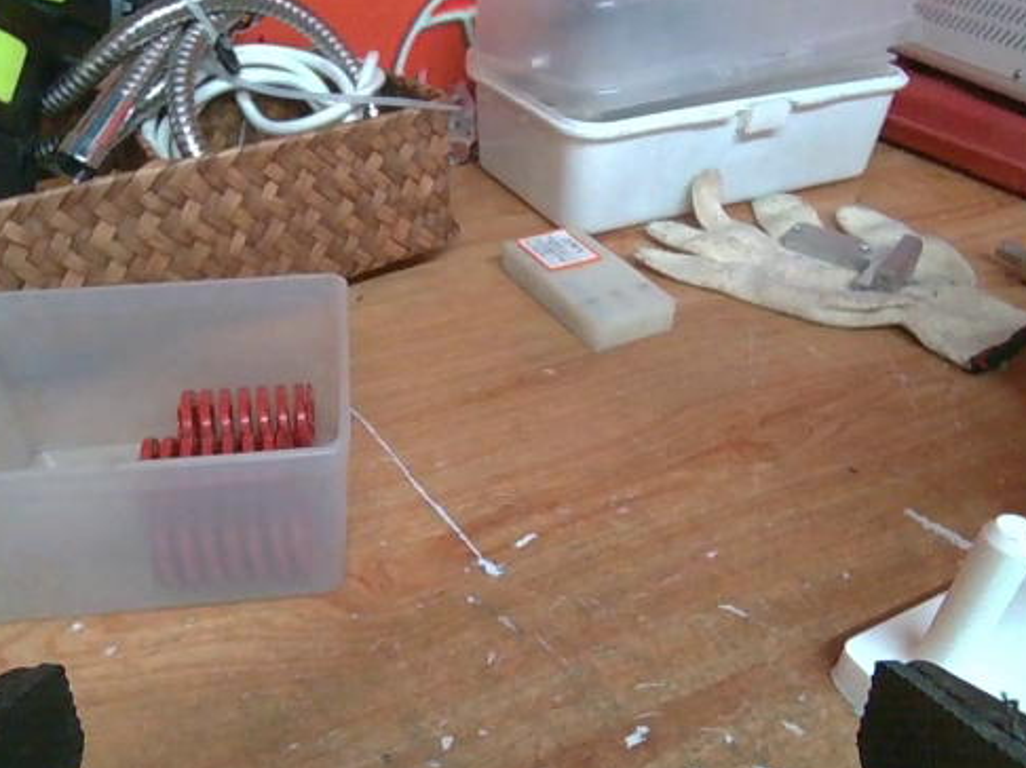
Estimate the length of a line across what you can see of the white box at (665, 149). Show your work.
Real size ≈ 27.0 cm
Edge pixels: (481, 151), (873, 147)
Size in the image = √((873 - 481)² + (151 - 147)²) = 392 px
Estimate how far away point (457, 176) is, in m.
0.581
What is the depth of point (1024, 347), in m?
0.410
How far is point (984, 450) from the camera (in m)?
0.348
